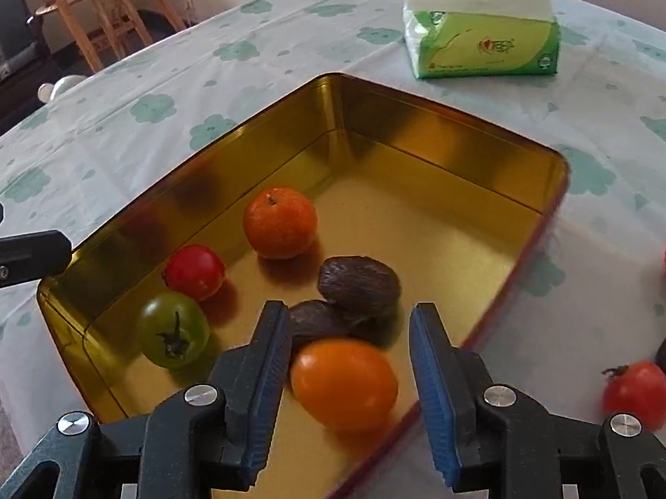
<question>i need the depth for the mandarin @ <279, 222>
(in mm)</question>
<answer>219 mm</answer>
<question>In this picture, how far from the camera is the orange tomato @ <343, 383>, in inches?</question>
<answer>5.7 in</answer>
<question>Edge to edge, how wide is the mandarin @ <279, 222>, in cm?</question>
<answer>3.9 cm</answer>
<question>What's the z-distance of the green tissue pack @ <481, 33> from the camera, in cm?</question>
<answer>33.0 cm</answer>
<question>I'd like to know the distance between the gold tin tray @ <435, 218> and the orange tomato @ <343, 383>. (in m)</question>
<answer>0.128 m</answer>
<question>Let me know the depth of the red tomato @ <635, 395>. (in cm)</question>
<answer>13.4 cm</answer>
